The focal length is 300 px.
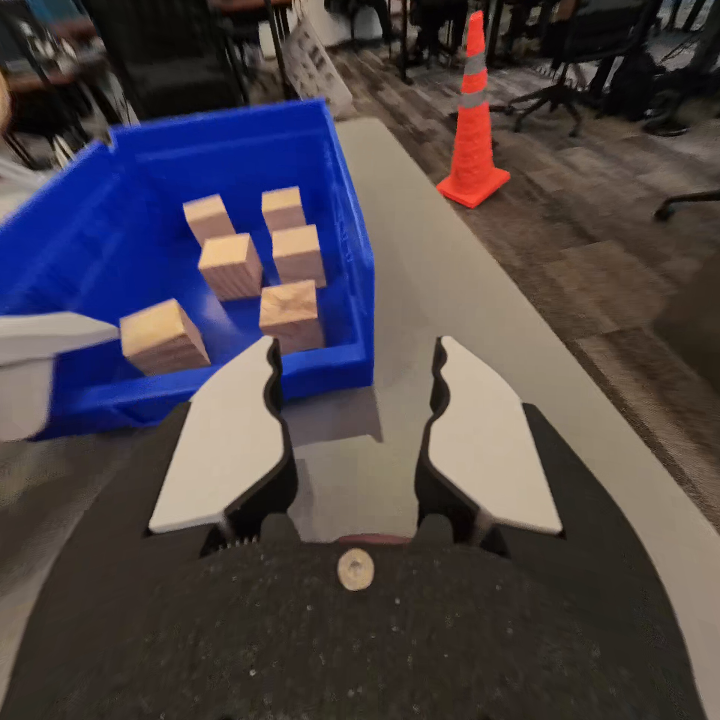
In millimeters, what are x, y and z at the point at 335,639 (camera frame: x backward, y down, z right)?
(-42, 39, -3)

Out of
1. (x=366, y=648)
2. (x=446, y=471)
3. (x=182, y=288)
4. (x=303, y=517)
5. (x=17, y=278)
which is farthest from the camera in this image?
(x=182, y=288)

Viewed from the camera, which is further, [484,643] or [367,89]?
[367,89]

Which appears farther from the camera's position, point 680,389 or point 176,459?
point 680,389

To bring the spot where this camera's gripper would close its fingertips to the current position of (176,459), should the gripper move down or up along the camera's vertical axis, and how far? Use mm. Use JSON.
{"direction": "down", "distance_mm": 33}

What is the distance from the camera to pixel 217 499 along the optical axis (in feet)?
0.207

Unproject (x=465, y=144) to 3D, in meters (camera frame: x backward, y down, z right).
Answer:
(-1.527, -1.091, 0.535)

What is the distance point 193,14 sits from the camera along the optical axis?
1283 mm

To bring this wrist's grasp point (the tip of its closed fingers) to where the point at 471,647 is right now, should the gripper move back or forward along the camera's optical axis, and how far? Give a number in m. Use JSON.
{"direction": "back", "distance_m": 0.102}

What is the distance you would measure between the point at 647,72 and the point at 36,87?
382.3 centimetres

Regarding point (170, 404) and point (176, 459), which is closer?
point (176, 459)

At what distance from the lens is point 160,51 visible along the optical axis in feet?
4.369

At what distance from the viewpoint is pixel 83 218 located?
236 mm

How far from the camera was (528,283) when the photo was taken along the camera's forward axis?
1.272 meters

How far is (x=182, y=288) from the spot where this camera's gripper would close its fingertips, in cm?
23.5

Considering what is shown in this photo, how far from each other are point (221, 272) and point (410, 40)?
17.705 feet

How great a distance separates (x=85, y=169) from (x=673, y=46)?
5007mm

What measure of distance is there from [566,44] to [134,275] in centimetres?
279.9

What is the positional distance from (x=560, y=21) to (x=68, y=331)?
2931 mm

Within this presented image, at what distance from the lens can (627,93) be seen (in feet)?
7.174

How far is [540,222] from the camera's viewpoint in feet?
5.006

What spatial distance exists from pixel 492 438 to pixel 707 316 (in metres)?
1.337

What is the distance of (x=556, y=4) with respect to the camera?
6.832ft

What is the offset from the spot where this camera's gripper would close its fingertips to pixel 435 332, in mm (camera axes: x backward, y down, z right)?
(-91, -12, 59)

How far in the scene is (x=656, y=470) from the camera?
161 millimetres

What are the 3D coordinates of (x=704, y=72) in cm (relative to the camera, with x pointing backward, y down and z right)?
(-211.6, -201.6, 241.3)

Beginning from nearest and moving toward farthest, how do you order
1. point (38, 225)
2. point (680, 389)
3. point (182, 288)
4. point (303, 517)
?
point (303, 517) < point (38, 225) < point (182, 288) < point (680, 389)
